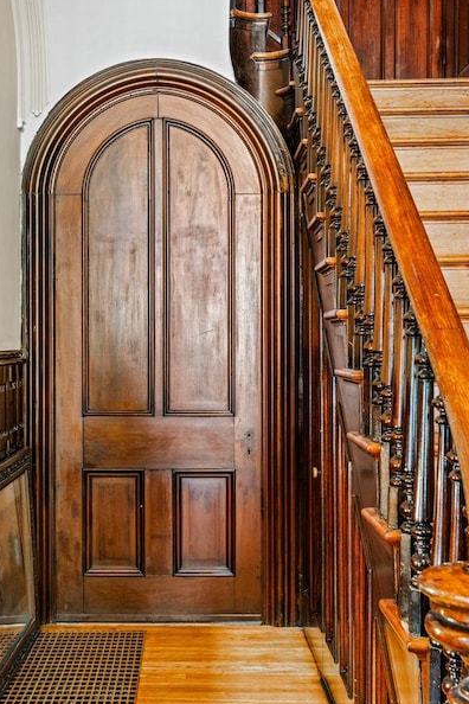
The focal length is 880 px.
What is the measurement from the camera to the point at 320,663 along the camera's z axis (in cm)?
355

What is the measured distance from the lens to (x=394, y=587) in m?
2.06

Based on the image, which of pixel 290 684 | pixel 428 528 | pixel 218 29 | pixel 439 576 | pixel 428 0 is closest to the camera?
pixel 439 576

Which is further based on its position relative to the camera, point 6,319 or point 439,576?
point 6,319

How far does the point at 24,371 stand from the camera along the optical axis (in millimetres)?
3894

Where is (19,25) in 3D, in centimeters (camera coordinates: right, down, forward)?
(-94, -142, 374)

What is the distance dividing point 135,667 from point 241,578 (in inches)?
30.0

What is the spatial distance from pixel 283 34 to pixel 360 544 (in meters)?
2.36

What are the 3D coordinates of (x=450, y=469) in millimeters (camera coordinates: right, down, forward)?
(390, 213, 1617)

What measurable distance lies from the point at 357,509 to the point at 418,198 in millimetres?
1219

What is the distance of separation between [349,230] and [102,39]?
1921mm

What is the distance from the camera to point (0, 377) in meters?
3.46

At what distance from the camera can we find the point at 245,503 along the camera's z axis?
4077mm

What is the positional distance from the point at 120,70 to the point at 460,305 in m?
2.05

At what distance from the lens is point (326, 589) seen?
367cm

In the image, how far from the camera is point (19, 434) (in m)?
3.84

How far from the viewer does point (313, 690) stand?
331 cm

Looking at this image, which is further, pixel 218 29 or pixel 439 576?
pixel 218 29

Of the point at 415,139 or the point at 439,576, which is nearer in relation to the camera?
the point at 439,576

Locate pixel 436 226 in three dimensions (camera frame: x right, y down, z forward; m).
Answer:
(0.71, -0.44, 3.12)

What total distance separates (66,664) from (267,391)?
4.74 feet

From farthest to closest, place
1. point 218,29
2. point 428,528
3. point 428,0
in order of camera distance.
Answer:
point 428,0 > point 218,29 > point 428,528

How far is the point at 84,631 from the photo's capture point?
3914mm
